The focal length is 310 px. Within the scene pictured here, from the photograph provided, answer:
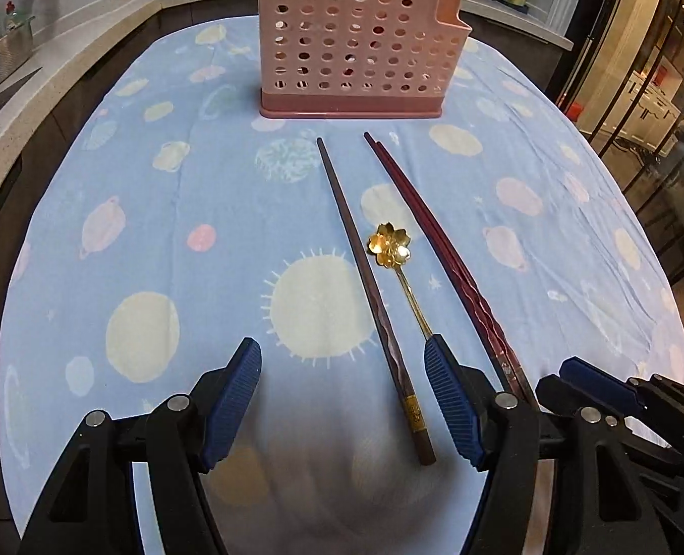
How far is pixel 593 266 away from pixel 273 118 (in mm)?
317

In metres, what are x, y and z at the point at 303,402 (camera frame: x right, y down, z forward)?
(-0.019, 0.063, 0.146)

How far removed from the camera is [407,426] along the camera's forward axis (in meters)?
0.14

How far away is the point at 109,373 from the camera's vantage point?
13.4cm

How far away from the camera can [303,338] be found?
16.2cm

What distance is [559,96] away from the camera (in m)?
0.83

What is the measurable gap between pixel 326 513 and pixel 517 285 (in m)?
0.18

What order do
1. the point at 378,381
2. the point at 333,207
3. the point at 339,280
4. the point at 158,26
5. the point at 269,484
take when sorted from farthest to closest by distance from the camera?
1. the point at 158,26
2. the point at 333,207
3. the point at 339,280
4. the point at 378,381
5. the point at 269,484

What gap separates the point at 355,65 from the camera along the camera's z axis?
21.3 cm

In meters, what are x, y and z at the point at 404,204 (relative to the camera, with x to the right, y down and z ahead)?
(0.045, -0.051, 0.213)

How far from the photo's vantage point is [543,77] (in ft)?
2.61

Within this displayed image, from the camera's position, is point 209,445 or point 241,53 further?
point 241,53

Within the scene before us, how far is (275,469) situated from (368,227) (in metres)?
0.15

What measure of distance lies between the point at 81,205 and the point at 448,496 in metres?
0.32

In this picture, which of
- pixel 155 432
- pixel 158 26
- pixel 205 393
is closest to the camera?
pixel 155 432

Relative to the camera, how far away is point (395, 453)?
5.42 inches

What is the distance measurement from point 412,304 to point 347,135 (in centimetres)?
15.5

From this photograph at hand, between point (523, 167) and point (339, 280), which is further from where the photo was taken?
point (523, 167)

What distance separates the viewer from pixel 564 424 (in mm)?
67

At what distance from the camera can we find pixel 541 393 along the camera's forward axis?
0.425 feet

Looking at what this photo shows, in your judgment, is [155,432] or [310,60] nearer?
[155,432]

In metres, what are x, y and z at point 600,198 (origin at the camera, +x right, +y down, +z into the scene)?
(0.304, -0.087, 0.262)

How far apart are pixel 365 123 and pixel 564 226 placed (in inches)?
8.14
